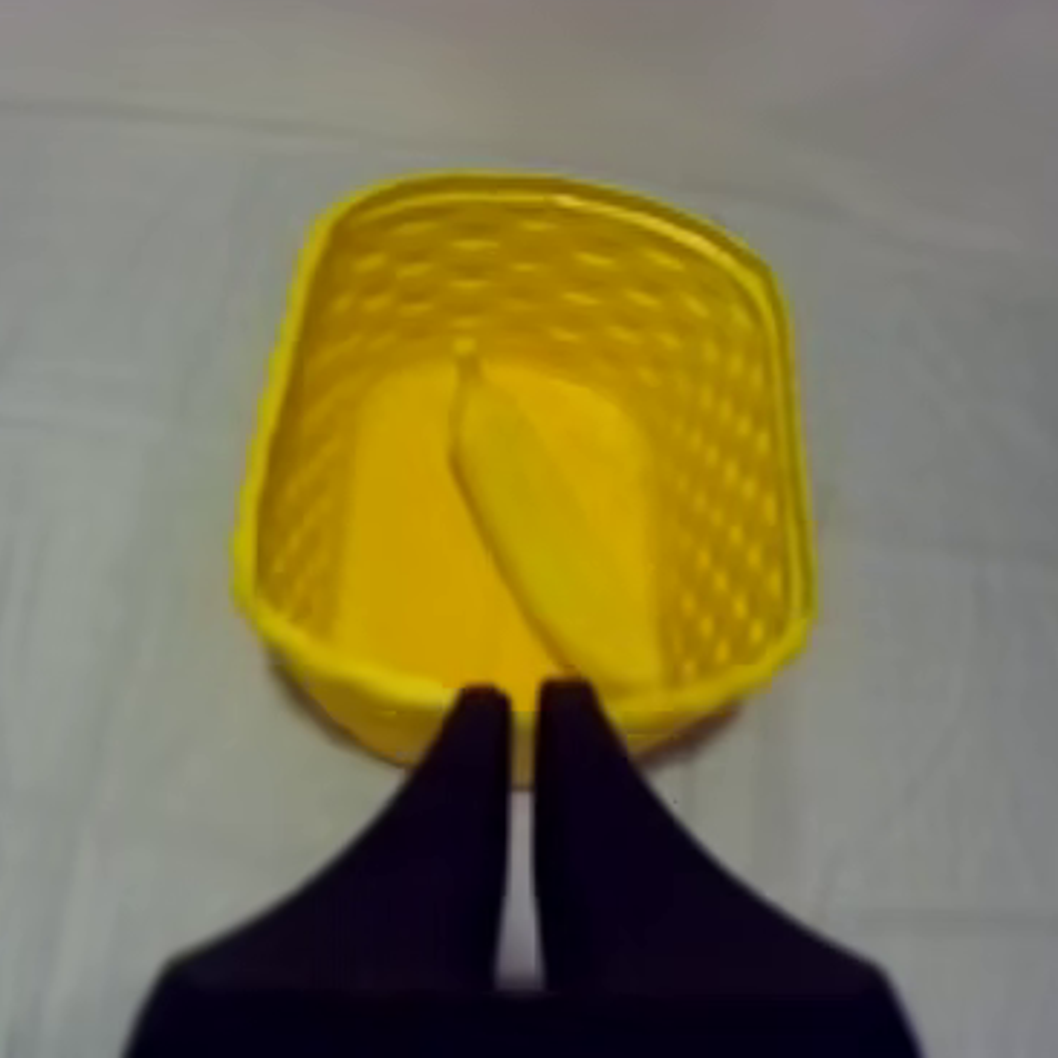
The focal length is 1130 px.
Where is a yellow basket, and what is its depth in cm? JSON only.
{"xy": [721, 406], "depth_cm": 44.0}
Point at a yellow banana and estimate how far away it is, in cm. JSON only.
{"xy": [547, 536], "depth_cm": 45.7}
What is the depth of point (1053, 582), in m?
0.49
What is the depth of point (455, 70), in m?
0.53
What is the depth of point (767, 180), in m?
0.57
